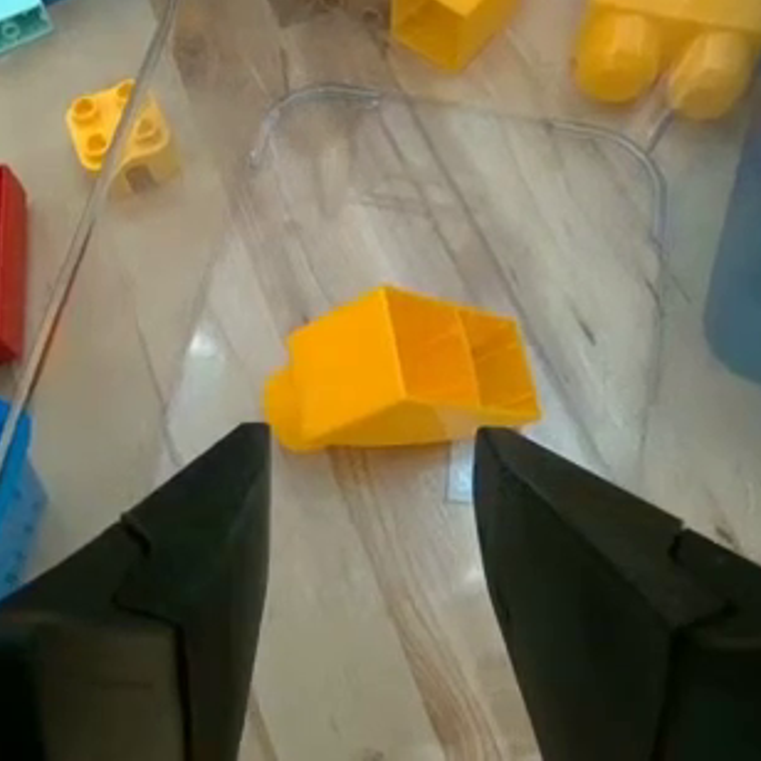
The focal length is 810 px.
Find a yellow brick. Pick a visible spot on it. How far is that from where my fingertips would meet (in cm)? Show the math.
Where the fingertips would meet: at (377, 461), depth ≈ 10.9 cm
Yellow brick: at (403, 374), depth ≈ 19.9 cm
Forward = object depth − fingertip depth = 19.9 − 10.9 = 9.0 cm
Right of the fingertips ≈ 1.5 cm
Down from the fingertips ≈ -0.6 cm
Total distance = √(forward² + right² + down²) = √(9.0² + 1.5² + (-0.6)²) = 9.1 cm
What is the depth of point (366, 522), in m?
0.243
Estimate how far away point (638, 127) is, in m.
0.291
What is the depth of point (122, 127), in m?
0.230
